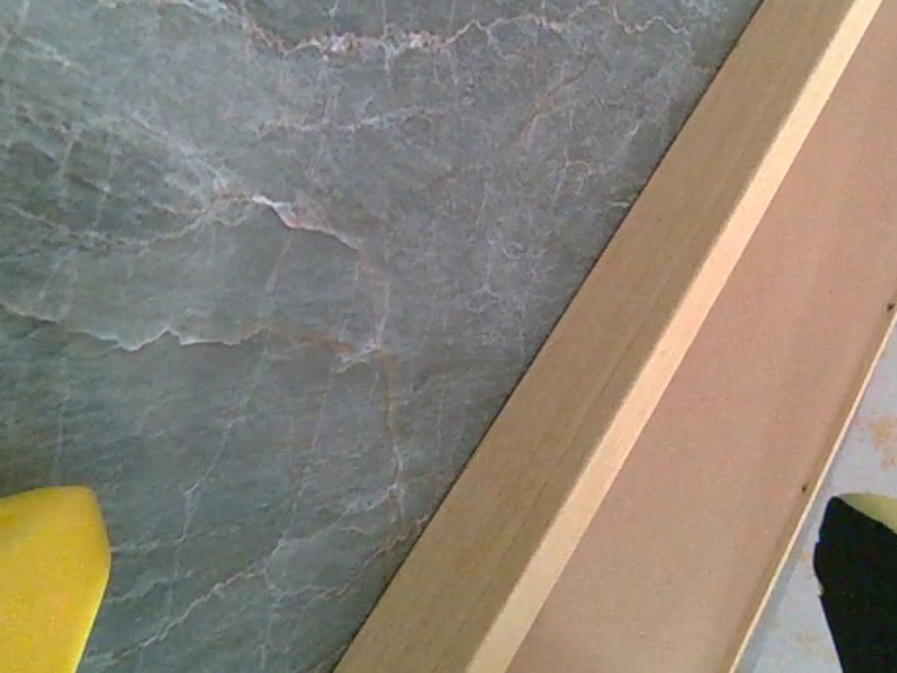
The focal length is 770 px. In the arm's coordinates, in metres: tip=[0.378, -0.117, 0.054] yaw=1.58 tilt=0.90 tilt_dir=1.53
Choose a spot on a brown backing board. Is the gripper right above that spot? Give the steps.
Brown backing board: pixel (448, 627)
Spot straight below the gripper: (248, 402)
Gap right in the image ≈ 0.023 m
Gap up in the image ≈ -0.064 m
Image right, in the arm's axes = (cos(yaw), sin(yaw)) = (cos(1.58), sin(1.58)) = (-0.009, 1.000)
Image up, in the arm's axes = (-sin(yaw), cos(yaw)) = (-1.000, -0.009)
Move = gap right × image right + gap up × image up = 0.023 × (-0.009, 1.000) + (-0.064) × (-1.000, -0.009) = (0.064, 0.024) m
New position = tip + move = (0.378, -0.117) + (0.064, 0.024) = (0.442, -0.093) m
Distance to move = √(0.064² + 0.024²) = 0.068 m
Lined up (within 0.02 m)? 0.068 ≥ 0.02, so no
